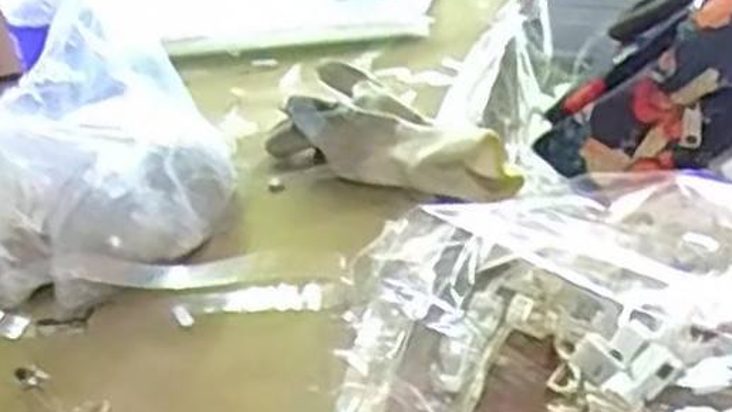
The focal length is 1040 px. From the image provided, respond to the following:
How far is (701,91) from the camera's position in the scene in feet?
1.93

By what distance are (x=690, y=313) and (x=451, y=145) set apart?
196 millimetres

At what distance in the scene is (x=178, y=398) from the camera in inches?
21.35

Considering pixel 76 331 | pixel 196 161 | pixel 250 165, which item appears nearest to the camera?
pixel 76 331

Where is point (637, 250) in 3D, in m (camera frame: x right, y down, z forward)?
(0.161, 0.027, 0.618)

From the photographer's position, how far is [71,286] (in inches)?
24.73

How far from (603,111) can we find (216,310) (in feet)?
0.86

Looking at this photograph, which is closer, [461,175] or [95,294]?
[95,294]

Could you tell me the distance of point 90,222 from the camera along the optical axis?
2.103ft

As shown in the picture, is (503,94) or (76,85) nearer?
(76,85)

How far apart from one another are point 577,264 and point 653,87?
11.2 centimetres

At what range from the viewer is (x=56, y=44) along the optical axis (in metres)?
0.58

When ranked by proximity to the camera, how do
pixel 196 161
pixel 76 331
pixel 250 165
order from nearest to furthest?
pixel 76 331 → pixel 196 161 → pixel 250 165

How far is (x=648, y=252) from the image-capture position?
615 millimetres

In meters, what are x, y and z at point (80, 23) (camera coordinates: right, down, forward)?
(-0.165, -0.105, 0.606)

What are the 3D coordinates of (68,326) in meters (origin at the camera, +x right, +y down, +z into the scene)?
(-0.179, 0.072, 0.619)

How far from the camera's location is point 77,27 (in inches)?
23.64

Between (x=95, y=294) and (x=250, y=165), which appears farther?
(x=250, y=165)

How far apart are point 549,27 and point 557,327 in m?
0.44

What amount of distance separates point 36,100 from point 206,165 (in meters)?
0.14

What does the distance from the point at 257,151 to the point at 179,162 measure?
0.442 ft

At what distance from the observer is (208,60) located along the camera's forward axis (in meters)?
0.95

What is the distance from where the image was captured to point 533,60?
0.94 m
